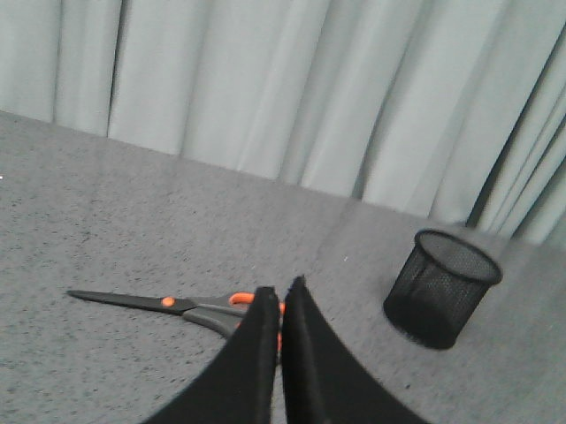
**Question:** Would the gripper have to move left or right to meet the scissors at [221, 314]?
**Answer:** left

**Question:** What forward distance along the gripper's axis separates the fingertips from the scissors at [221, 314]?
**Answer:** ~22.7 cm

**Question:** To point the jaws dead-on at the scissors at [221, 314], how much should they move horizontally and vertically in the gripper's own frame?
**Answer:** left 5.1 cm, down 16.2 cm

